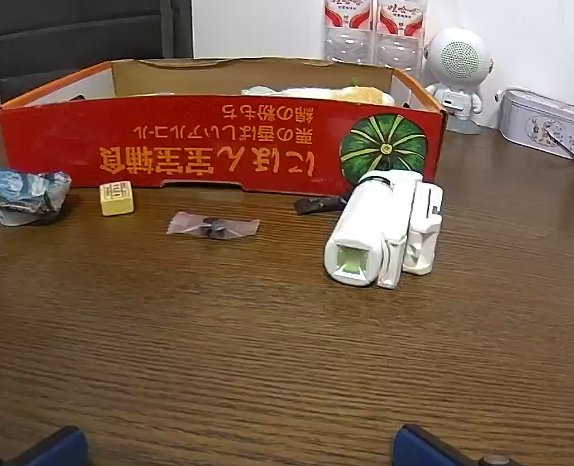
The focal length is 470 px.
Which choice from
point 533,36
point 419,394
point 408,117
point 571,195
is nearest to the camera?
point 419,394

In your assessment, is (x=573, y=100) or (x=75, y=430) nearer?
(x=75, y=430)

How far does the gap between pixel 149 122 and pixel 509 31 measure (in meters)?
0.510

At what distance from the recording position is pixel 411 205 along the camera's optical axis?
0.251m

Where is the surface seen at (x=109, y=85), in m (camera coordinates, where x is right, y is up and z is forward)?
(-0.197, 0.177, 0.498)

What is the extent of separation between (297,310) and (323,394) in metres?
0.052

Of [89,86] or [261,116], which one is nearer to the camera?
[261,116]

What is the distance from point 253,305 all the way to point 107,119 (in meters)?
0.179

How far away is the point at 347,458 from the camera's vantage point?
0.143 meters

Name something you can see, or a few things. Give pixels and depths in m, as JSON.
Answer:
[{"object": "red cardboard box", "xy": [178, 143], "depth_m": 0.311}, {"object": "dark wrapper", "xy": [321, 205], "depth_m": 0.304}, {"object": "yellow block", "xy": [116, 198], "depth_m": 0.290}, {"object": "purple wrapper", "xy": [213, 227], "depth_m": 0.278}, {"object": "white speaker", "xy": [457, 71], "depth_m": 0.524}, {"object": "crumpled plastic wrapper", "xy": [21, 195], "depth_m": 0.275}]

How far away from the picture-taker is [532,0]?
523 mm

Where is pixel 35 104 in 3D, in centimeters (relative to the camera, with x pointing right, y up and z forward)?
(-20.9, 11.9, 35.0)

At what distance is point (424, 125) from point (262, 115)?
0.104 m

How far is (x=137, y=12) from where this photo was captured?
493 millimetres

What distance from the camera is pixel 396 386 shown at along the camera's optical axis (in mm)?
174

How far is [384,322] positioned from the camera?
20.9cm

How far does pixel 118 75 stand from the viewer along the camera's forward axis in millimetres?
503

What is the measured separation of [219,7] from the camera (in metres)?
0.592
